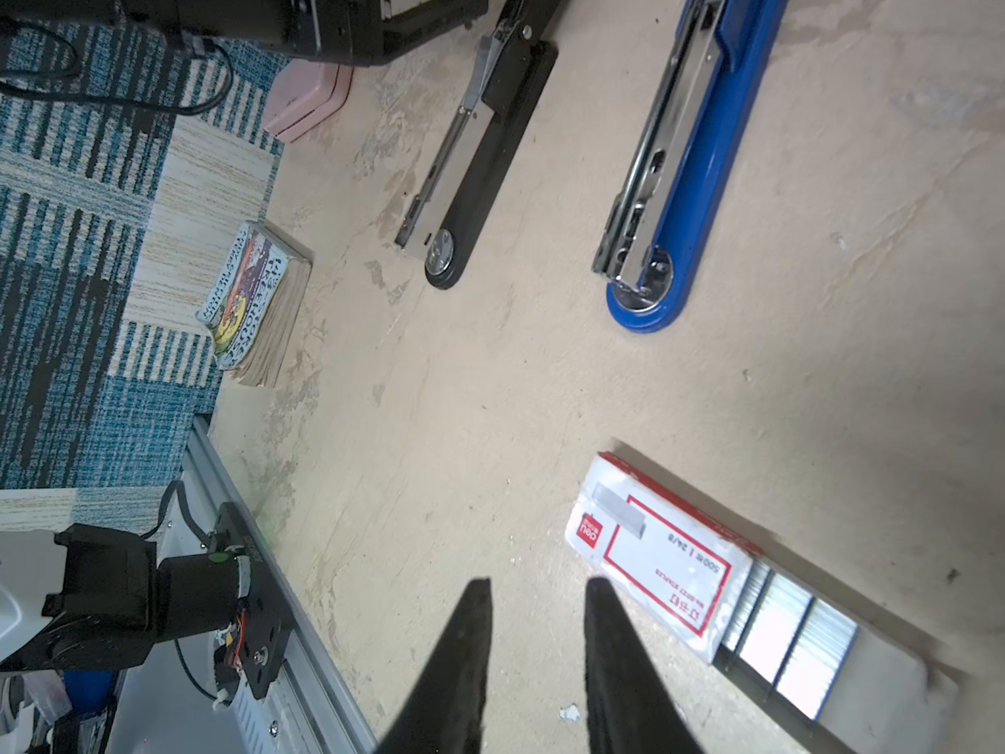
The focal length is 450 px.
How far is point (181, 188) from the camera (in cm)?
56.8
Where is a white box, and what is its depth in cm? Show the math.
Location: (679, 562)
Endpoints: (630, 596), (688, 504)
Apparent size = √((688 − 630)² + (596 − 504)²) = 109 px
Physical size ≈ 4.1 cm
Distance from the camera = focal length × physical size ÷ apparent size = 450 × 4.1 ÷ 109 = 16.9 cm
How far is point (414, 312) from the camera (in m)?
0.32
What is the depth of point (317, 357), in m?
0.41
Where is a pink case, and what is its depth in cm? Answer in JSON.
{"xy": [309, 91], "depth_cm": 44.9}
